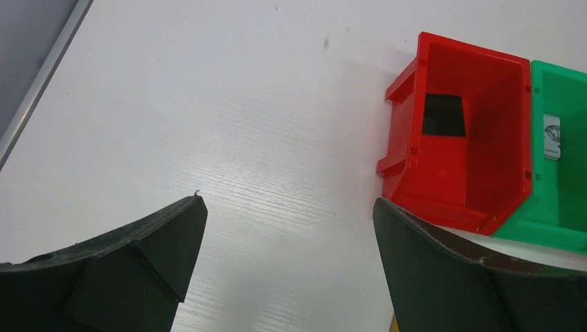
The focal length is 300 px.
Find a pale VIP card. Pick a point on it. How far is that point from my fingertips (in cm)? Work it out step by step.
Where the fingertips would meet: pixel (288, 202), depth ≈ 14.9 cm
Pale VIP card: pixel (551, 120), depth ≈ 37.5 cm
Forward = object depth - fingertip depth = 37.5 - 14.9 = 22.6 cm
Right of the fingertips ≈ 32.5 cm
Down from the fingertips ≈ -7.8 cm
Total distance = sqrt(forward^2 + right^2 + down^2) = sqrt(22.6^2 + 32.5^2 + (-7.8)^2) = 40.3 cm
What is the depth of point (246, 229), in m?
0.304
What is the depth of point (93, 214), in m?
0.288
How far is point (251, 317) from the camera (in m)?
0.288
